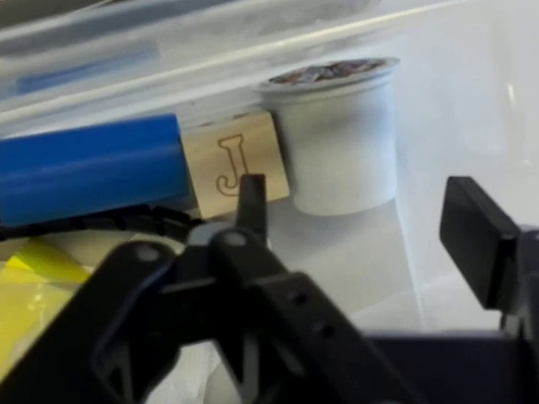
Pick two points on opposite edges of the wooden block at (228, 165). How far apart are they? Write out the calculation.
Physical span ≈ 3.2 cm
Opposite edges: (189, 175), (280, 152)
Apparent span = √((280 - 189)² + (175 - 152)²) = 94 px
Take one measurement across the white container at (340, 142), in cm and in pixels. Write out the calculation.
Physical span ≈ 5.7 cm
Opposite edges: (326, 63), (347, 213)
Apparent span = √((347 - 326)² + (213 - 63)²) = 151 px
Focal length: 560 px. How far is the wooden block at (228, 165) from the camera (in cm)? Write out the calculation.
Depth = focal length × physical span / apparent span = 560 × 3.2 / 94 = 19.1 cm
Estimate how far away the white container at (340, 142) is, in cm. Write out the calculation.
Depth = focal length × physical span / apparent span = 560 × 5.7 / 151 = 21.1 cm
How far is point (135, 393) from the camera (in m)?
0.10
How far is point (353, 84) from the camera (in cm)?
19.5
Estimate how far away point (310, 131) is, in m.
0.20
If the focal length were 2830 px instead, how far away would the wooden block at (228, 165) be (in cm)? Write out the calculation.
Depth = focal length × physical span / apparent span = 2830 × 3.2 / 94 = 96.3 cm
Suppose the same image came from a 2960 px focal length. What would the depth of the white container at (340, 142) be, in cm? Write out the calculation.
Depth = focal length × physical span / apparent span = 2960 × 5.7 / 151 = 111.7 cm
